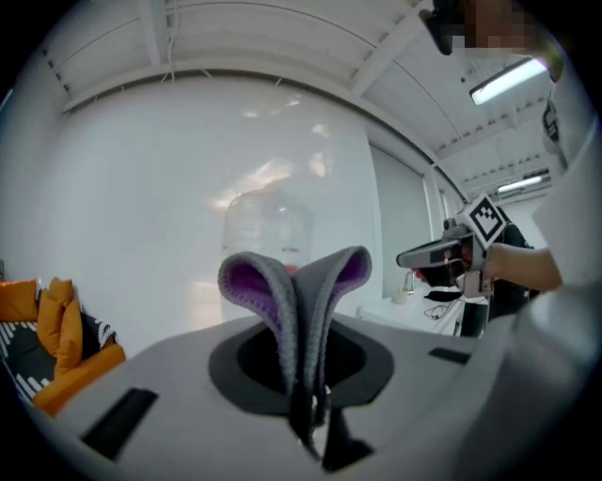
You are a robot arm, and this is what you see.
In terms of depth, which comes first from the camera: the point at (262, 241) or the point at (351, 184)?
the point at (262, 241)
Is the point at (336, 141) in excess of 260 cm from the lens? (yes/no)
No
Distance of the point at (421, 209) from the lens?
Depth: 172.7 cm.
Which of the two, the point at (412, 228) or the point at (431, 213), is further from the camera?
The point at (431, 213) is the more distant one.
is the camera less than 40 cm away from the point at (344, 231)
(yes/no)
No
